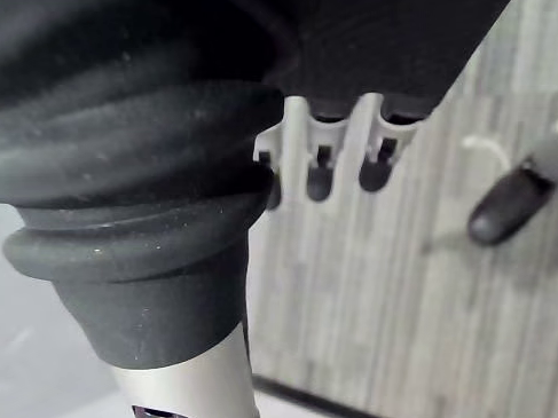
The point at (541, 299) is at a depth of 50.3 cm.
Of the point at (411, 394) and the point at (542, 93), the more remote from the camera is the point at (411, 394).
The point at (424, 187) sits 58.0 cm from the camera.
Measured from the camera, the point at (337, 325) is 65.9 cm away.
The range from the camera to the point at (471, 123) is 54.6 cm.
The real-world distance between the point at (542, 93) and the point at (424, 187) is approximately 20.6 cm.
